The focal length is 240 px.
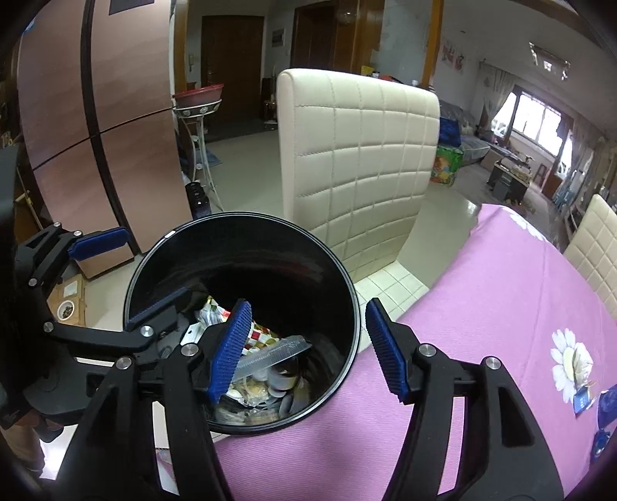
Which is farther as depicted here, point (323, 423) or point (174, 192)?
point (174, 192)

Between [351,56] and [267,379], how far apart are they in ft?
8.850

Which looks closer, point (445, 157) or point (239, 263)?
point (239, 263)

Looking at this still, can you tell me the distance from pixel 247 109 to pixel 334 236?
3.884 metres

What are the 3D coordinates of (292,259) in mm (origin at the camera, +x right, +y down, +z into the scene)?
(-18, 14, 278)

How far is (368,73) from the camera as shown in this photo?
6.429 feet

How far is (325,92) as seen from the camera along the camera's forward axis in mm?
275

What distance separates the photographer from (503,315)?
21.6cm

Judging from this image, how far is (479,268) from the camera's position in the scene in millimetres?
277

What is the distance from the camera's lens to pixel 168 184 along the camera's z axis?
3.490ft

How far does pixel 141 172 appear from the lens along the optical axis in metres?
0.925

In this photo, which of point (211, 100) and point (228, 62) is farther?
point (228, 62)

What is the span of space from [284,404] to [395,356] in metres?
0.329

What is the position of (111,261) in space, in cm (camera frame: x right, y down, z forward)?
(-116.9, 8.3, 106.1)

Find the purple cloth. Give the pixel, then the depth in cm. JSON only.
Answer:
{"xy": [501, 289], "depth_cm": 24.8}

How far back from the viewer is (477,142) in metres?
3.176

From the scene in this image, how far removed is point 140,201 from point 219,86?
0.809 m

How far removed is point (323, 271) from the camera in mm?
253
